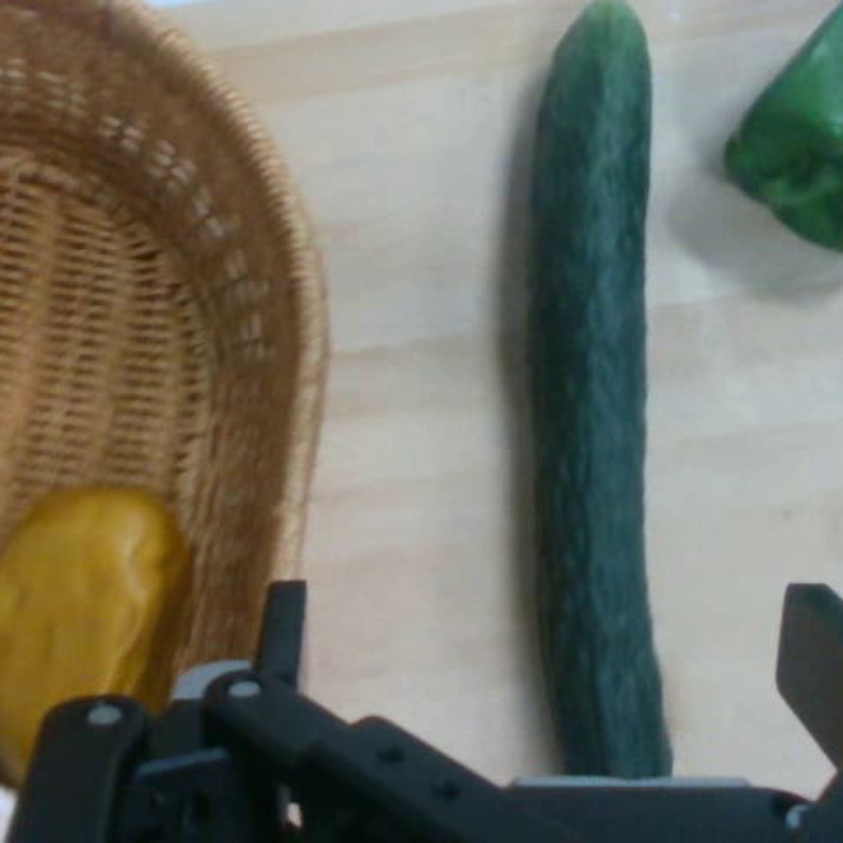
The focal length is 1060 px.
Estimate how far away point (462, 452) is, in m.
0.363
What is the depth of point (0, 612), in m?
0.307
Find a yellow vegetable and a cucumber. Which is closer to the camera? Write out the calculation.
Yellow vegetable: pixel (81, 615), depth ≈ 30.4 cm
Cucumber: pixel (596, 106), depth ≈ 34.3 cm
Depths: 30.4 < 34.3
Closer to the camera: yellow vegetable
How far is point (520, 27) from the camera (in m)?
0.387
